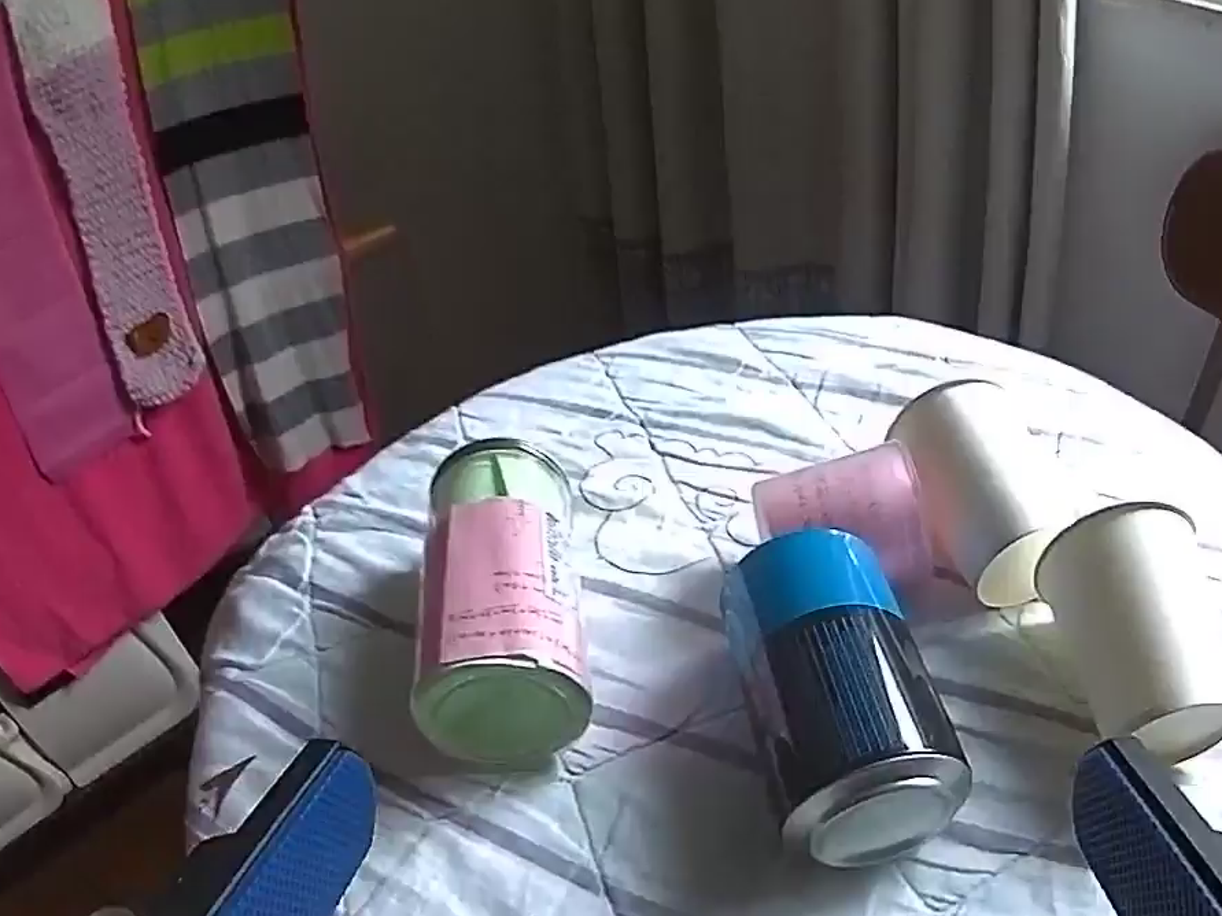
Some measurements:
Placing a thin print of this photo face down on a lightbox and looking down through the paper, which side would the white paper cup @ (1129, 598) appear on: right or left? Answer: left
Does the pink cup @ (861, 494) appear somewhere other than right of the photo's centre? Answer: no
